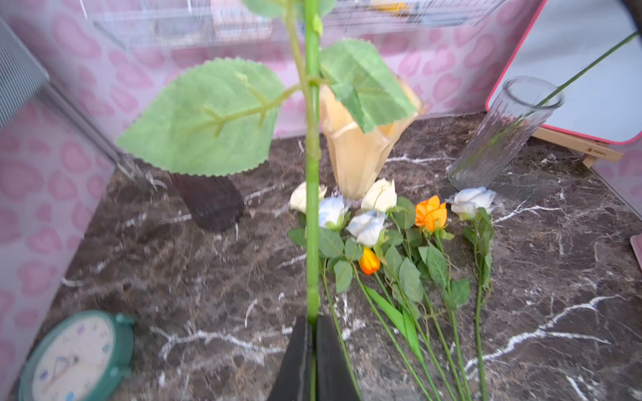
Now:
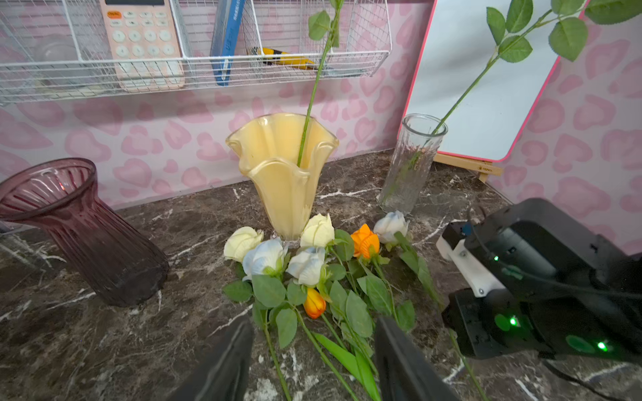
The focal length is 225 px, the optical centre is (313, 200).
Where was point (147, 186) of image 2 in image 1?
hidden
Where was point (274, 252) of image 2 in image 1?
[336, 209]
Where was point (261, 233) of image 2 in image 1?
[324, 188]
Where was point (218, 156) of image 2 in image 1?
[288, 107]
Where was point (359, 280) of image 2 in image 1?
[420, 249]
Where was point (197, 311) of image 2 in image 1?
[266, 247]
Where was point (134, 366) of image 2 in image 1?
[220, 278]
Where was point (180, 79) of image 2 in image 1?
[268, 28]
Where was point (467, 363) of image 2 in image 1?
[516, 348]
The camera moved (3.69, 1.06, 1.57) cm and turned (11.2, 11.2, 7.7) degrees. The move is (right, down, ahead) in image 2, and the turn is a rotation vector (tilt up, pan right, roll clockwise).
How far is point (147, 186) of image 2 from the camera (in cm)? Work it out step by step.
Match in image 1: hidden, so can't triangulate
Depth ≈ 55.2 cm
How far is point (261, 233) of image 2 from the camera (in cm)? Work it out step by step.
Match in image 1: (324, 188)
Lens distortion: small
Without the rotation = (324, 188) rotated by (-11.2, -11.2, -7.7) degrees = (281, 234)
Parallax in x = 281 - 261 = 20 px
Pixels from centre = 281 - 313 = -32 px
Depth = (focal length × move right - pixels from centre × move ahead) / parallax = (225 × 3.69 - (-32) × 1.57) / 20 = (830.25 - (-50.24)) / 20 = 880.49 / 20 = 44.0 cm
